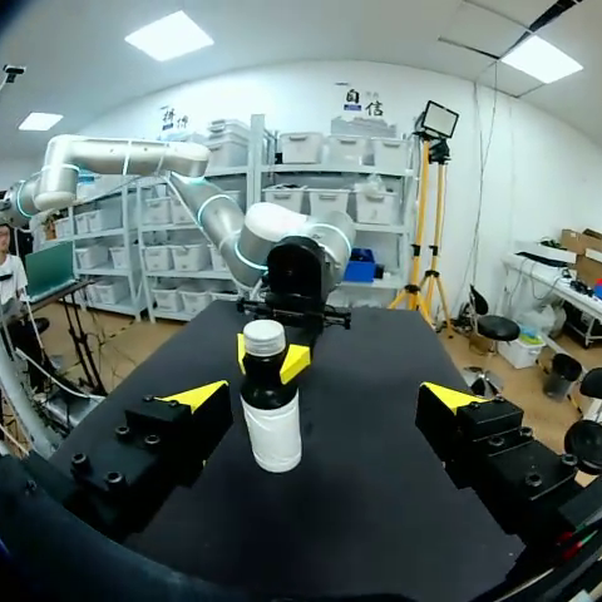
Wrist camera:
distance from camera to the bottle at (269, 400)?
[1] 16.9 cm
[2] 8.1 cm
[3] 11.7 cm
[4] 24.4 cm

4

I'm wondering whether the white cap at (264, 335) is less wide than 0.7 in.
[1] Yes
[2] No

2

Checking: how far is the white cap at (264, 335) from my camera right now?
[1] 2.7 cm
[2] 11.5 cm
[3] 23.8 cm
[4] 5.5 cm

3

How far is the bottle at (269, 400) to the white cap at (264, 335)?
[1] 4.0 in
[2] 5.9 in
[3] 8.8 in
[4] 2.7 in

4

